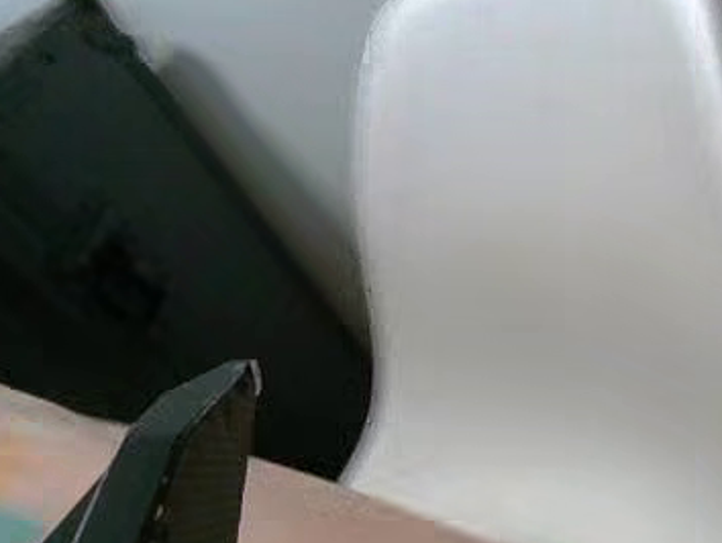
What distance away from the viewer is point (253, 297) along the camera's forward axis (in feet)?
2.947

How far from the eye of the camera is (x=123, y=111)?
0.836 metres

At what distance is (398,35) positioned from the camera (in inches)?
21.30

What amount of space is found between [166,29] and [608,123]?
60.3cm

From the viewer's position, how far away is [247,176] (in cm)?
98.1

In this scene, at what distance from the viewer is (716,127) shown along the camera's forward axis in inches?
14.16

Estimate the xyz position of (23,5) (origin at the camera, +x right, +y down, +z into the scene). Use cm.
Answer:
(-34.9, -27.7, 89.7)

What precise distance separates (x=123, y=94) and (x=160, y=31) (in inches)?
3.75

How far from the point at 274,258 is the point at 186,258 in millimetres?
164

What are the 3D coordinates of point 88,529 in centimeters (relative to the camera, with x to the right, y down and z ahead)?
(-2.5, 2.4, 7.8)

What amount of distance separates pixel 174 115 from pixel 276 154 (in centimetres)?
11.9

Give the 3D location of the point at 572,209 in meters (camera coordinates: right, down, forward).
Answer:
(0.120, -0.035, 0.463)

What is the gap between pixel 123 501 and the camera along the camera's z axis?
0.080 m

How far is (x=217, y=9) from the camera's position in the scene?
87.1 cm

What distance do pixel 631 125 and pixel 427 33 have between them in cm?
16.7

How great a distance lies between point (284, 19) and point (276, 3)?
0.018m

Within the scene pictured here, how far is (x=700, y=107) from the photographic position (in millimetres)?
365

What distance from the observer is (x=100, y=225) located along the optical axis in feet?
2.390
